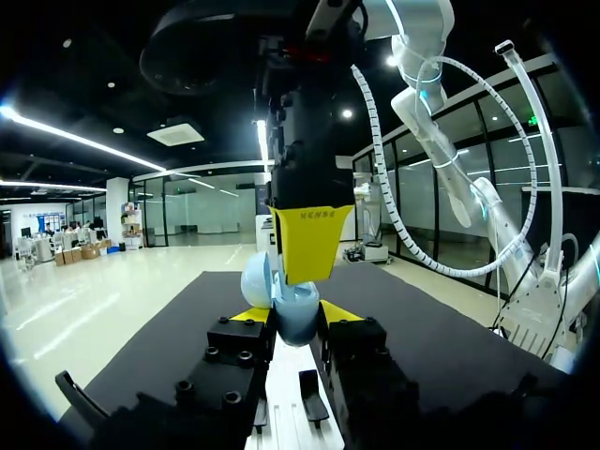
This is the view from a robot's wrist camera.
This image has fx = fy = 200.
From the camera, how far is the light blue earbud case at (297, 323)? roughly 97 millimetres
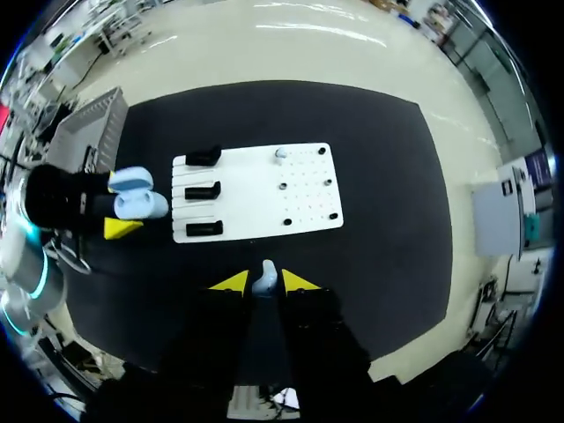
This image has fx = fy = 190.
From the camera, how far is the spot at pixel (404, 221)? roughly 327 millimetres
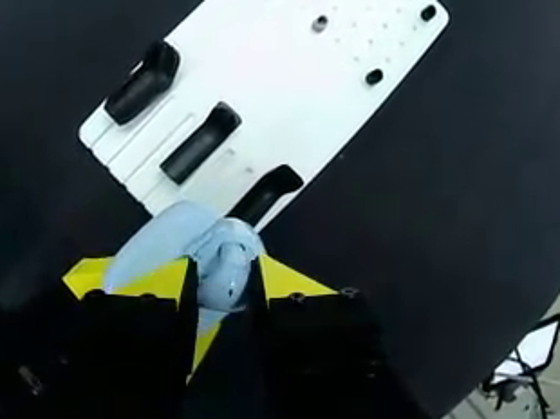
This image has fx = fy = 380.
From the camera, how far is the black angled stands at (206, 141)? roughly 261 millimetres
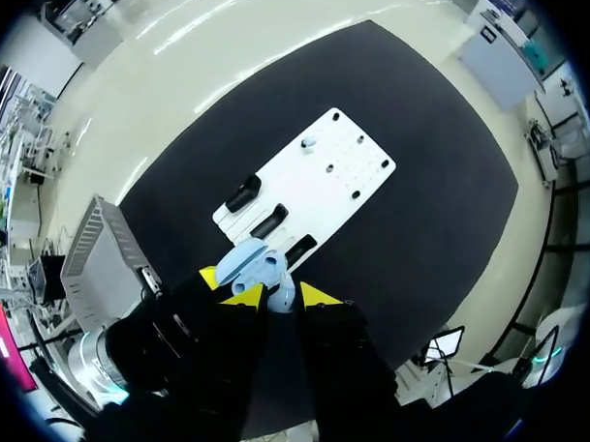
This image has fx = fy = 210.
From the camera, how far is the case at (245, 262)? roughly 147 millimetres
